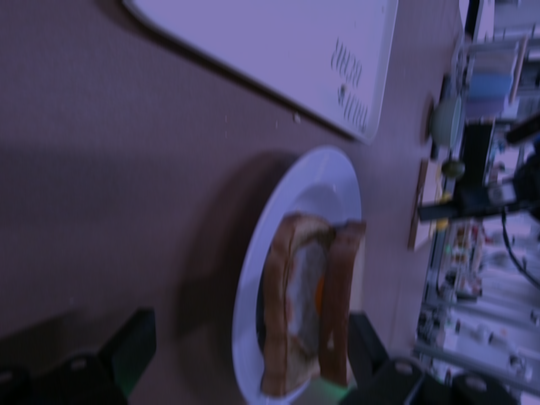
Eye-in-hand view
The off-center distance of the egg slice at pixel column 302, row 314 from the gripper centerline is 3.3 centimeters to the right.
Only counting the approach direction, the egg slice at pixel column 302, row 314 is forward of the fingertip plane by 8.5 centimeters.
